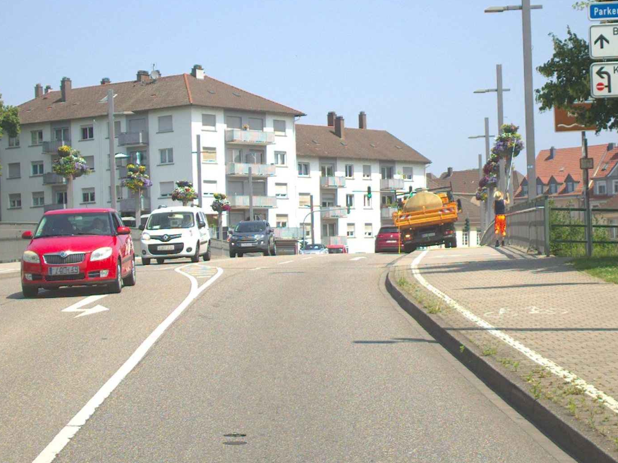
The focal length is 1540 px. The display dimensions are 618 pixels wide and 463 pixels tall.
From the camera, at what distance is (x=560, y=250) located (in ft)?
105

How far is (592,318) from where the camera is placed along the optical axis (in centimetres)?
1774

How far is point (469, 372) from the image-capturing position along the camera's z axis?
14.5 metres

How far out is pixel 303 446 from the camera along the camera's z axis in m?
10.0

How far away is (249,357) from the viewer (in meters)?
15.7

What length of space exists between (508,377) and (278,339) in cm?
491

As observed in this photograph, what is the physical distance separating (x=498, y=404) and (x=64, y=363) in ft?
15.8

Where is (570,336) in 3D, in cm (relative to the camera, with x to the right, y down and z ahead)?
(267, 107, 1574)

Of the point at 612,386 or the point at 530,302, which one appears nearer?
the point at 612,386

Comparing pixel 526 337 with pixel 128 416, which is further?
pixel 526 337

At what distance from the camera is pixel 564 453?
9904mm

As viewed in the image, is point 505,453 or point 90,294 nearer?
point 505,453

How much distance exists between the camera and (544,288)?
2285 centimetres

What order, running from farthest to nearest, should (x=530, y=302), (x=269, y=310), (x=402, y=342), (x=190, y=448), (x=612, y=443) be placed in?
1. (x=269, y=310)
2. (x=530, y=302)
3. (x=402, y=342)
4. (x=190, y=448)
5. (x=612, y=443)

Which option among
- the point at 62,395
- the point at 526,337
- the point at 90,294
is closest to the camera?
the point at 62,395

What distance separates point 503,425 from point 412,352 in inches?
204

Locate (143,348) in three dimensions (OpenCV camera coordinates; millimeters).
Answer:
(-1772, 1246, 16393)

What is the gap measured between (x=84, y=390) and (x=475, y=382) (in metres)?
3.43

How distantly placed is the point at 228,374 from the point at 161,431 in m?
3.53

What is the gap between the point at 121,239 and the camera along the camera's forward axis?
26344mm

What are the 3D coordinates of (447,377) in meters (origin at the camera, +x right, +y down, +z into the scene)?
(1.27, 1.32, 14.04)

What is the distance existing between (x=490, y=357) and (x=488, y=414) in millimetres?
2630

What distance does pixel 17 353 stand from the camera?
16.1 meters
